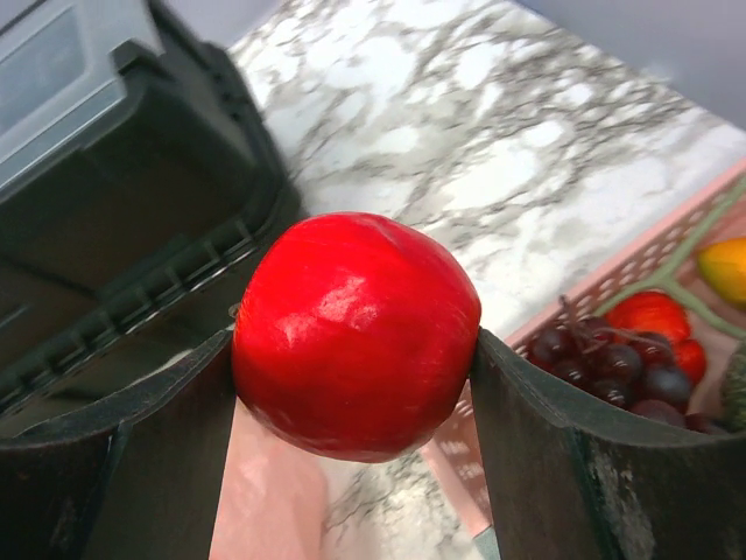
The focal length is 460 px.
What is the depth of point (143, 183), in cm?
24.1
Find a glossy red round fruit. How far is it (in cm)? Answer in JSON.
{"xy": [356, 333], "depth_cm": 11.1}
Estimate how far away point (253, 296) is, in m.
0.122
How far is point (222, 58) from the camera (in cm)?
34.9
